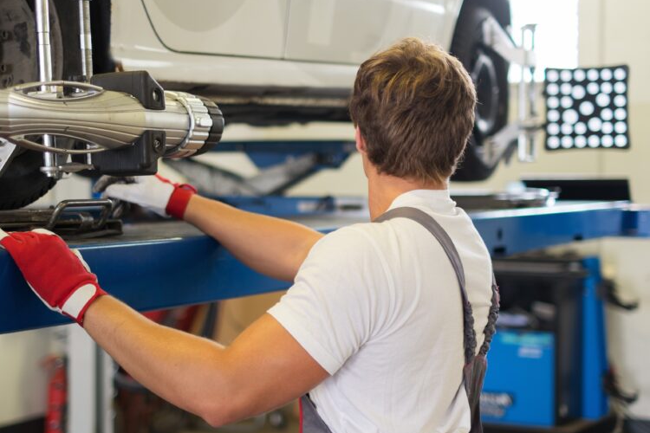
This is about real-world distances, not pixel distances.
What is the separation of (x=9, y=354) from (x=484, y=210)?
382cm

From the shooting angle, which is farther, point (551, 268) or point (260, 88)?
point (551, 268)

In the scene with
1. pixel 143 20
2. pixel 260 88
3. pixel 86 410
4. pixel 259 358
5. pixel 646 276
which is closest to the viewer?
pixel 259 358

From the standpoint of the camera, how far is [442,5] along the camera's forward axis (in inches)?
137

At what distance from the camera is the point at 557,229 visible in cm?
327

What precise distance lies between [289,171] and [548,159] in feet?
9.54

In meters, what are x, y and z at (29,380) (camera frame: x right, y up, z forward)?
(-1.80, -1.00, 6.17)

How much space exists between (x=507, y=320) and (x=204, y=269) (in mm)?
4056

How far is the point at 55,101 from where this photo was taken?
1.46 m

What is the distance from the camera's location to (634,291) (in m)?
6.29

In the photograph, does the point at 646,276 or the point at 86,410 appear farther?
the point at 646,276

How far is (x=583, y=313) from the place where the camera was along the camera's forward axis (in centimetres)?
586

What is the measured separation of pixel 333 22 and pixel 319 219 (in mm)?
559

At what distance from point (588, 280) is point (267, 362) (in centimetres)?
472

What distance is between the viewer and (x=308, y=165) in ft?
13.4

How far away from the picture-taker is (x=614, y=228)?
12.7 ft

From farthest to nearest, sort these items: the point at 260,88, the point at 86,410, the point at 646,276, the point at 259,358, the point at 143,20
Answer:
the point at 646,276 > the point at 86,410 > the point at 260,88 > the point at 143,20 > the point at 259,358

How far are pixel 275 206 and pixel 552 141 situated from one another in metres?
1.17

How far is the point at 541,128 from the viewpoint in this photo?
382 cm

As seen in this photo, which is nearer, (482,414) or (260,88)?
(260,88)

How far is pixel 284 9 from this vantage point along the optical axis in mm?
2585

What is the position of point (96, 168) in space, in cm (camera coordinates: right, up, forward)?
(-37, 8, 164)

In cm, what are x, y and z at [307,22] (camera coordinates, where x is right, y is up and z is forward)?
(-5, 52, 270)
